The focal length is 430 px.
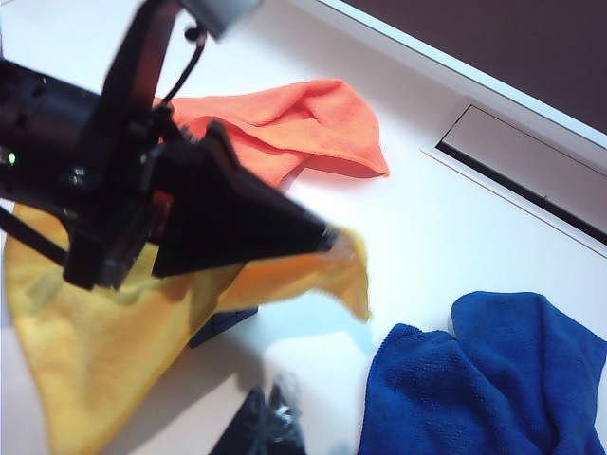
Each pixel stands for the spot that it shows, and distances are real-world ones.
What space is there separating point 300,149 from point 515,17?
10.74 inches

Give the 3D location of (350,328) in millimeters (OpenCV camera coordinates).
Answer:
(33, 82, 344)

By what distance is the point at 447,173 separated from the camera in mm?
449

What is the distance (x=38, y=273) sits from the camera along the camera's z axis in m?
0.31

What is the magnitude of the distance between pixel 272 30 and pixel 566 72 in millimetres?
344

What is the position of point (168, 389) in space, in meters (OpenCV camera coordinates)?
(-0.099, 0.115, 0.305)

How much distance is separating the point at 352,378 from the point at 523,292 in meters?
0.17

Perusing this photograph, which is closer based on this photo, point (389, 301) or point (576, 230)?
point (389, 301)

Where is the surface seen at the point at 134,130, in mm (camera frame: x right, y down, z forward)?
(-64, -35, 159)

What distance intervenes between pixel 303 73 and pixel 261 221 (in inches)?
14.49

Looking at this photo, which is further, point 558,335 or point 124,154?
point 558,335

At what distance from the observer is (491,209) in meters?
0.43

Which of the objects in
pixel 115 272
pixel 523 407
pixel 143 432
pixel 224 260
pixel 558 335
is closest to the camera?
pixel 115 272

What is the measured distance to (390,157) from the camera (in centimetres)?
45.3

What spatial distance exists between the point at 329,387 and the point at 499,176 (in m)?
0.28

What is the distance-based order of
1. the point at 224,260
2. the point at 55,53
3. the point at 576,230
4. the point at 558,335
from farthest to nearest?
1. the point at 55,53
2. the point at 576,230
3. the point at 558,335
4. the point at 224,260

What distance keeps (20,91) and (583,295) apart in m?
0.43

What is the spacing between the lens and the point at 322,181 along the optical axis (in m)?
0.42

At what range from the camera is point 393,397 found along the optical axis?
309mm

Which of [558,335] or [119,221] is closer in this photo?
[119,221]

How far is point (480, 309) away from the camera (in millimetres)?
335

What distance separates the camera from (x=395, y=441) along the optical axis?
11.47 inches

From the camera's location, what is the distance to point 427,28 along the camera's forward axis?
1.709 ft
